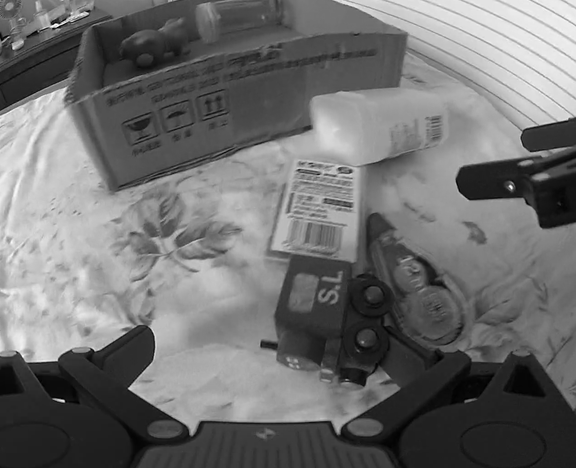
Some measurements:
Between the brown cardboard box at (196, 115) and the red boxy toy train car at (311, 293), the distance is 0.14 m.
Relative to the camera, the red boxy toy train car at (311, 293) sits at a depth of 0.14 m.
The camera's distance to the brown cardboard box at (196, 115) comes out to 0.20 m.
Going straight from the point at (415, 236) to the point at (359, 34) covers 0.15 m.
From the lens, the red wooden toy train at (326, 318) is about 0.13 m away.
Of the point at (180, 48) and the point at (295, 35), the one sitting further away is the point at (295, 35).
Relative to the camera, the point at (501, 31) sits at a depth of 0.36 m.
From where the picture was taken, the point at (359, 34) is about 0.21 m away.
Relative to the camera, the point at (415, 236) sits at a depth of 0.20 m.
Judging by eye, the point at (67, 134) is 0.27 m from the camera.
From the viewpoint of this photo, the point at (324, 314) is 0.14 m away.
